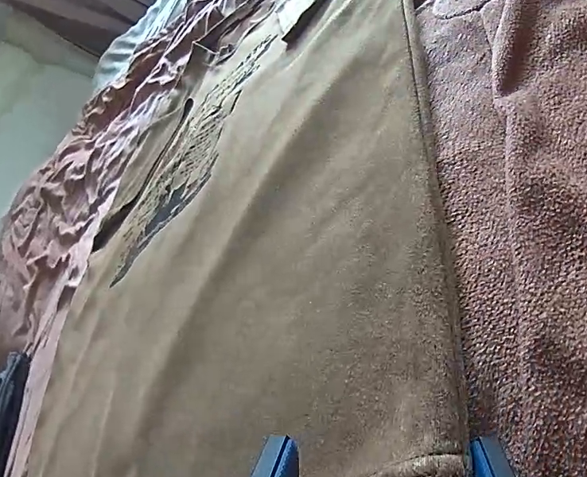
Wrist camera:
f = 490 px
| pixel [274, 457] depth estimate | 4.1 inches |
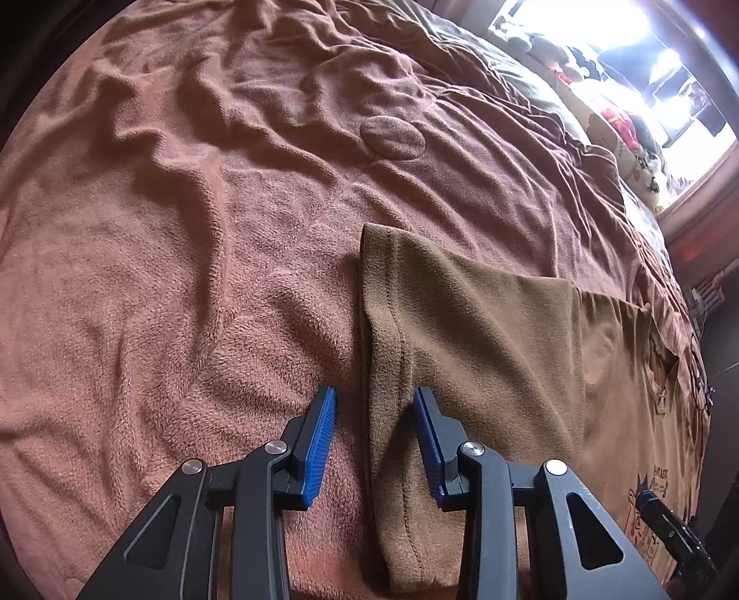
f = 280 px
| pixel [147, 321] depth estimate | 3.6 inches |
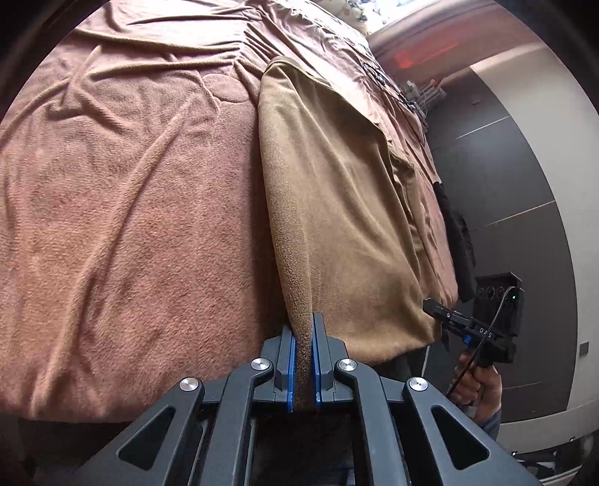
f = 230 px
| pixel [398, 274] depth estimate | 7.8 inches |
